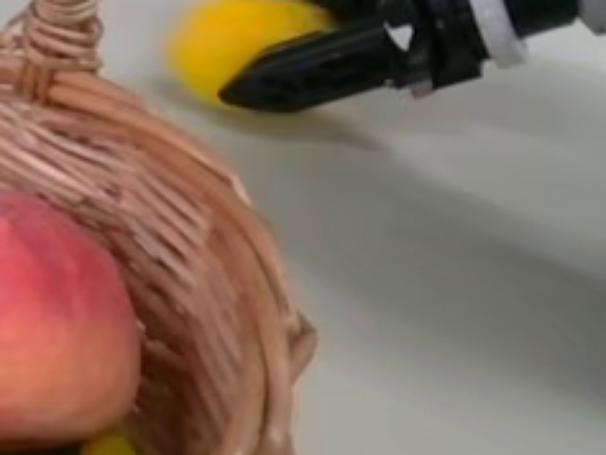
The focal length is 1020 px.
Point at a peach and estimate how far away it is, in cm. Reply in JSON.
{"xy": [44, 369], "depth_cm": 21.8}
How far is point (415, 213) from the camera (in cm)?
38.1
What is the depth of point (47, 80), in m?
0.240
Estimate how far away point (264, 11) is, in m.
0.418
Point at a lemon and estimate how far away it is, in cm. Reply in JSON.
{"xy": [226, 31], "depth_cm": 41.8}
